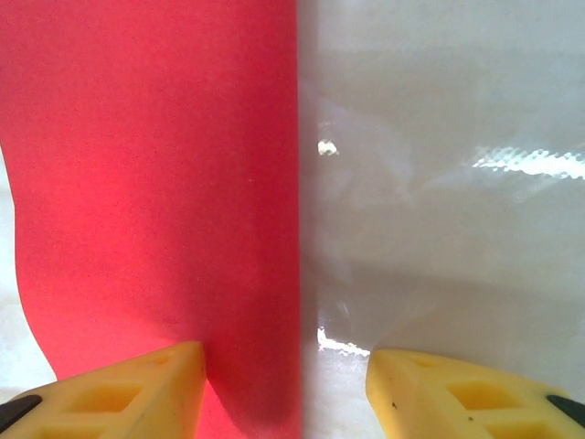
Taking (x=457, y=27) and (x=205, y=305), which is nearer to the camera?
(x=457, y=27)

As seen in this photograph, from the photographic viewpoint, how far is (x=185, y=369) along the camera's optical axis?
0.258 ft

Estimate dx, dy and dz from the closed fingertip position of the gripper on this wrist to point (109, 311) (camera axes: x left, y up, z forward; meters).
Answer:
(0.049, 0.012, 0.001)

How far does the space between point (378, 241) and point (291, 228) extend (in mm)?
19

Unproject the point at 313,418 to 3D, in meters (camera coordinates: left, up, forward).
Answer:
(-0.005, -0.051, 0.093)

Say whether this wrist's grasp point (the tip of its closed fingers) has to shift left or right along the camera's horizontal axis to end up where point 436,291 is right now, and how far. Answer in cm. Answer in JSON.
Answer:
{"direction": "right", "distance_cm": 3.0}

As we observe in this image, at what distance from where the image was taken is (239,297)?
0.08 m

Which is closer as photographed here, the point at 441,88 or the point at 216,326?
the point at 441,88

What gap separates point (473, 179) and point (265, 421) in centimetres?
7.7

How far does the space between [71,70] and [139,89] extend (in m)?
0.02

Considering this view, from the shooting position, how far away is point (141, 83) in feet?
0.25

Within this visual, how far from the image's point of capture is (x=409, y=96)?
0.07 meters

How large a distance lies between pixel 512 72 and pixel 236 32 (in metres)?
0.05

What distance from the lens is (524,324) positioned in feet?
0.24

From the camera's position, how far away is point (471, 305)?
0.07m

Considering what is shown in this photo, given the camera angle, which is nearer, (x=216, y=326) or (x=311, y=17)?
(x=311, y=17)

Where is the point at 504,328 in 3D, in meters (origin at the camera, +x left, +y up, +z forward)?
(-0.044, -0.022, 0.074)

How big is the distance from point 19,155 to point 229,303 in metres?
0.07

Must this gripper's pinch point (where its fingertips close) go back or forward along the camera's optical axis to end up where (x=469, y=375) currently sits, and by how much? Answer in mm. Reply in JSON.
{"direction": "back", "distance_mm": 23}

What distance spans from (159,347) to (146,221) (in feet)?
0.11

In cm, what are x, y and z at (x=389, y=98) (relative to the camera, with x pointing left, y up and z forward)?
(-1.8, 2.3, 6.7)

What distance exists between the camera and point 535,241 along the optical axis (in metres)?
0.07

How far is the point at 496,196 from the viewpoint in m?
0.07

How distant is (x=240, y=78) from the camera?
2.76 inches

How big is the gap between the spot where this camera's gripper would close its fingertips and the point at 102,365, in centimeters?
5.5
